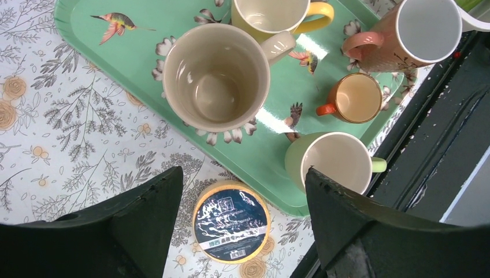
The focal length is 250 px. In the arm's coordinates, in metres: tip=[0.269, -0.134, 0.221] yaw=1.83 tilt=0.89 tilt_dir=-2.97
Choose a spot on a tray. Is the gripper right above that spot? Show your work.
Tray: at (125, 56)
Spot straight below the gripper: (229, 156)
Offset right in the picture ≈ -0.142 m
Offset up in the picture ≈ 0.137 m
Picture right, in the arm's axes = (cos(yaw), sin(yaw)) = (cos(1.83), sin(1.83)) = (-0.256, 0.967)
Picture up, in the arm's axes = (-sin(yaw), cos(yaw)) = (-0.967, -0.256)
Move = offset right · picture right + offset up · picture up = -0.142 · (-0.256, 0.967) + 0.137 · (-0.967, -0.256) = (-0.096, -0.172) m
Goal = tip + move = (0.269, -0.134) + (-0.096, -0.172) = (0.173, -0.306) m
Distance to move = √((-0.096)² + (-0.172)²) = 0.197 m
Lined up (within 0.02 m)? 0.197 ≥ 0.02, so no
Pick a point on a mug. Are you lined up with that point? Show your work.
Mug: at (216, 70)
Spot straight below the gripper: (229, 156)
Offset right in the picture ≈ -0.018 m
Offset up in the picture ≈ 0.113 m
Picture right, in the arm's axes = (cos(yaw), sin(yaw)) = (cos(1.83), sin(1.83)) = (-0.256, 0.967)
Picture up, in the arm's axes = (-sin(yaw), cos(yaw)) = (-0.967, -0.256)
Move = offset right · picture right + offset up · picture up = -0.018 · (-0.256, 0.967) + 0.113 · (-0.967, -0.256) = (-0.105, -0.046) m
Goal = tip + move = (0.269, -0.134) + (-0.105, -0.046) = (0.164, -0.180) m
Distance to move = √((-0.105)² + (-0.046)²) = 0.115 m
Lined up (within 0.02 m)? 0.115 ≥ 0.02, so no
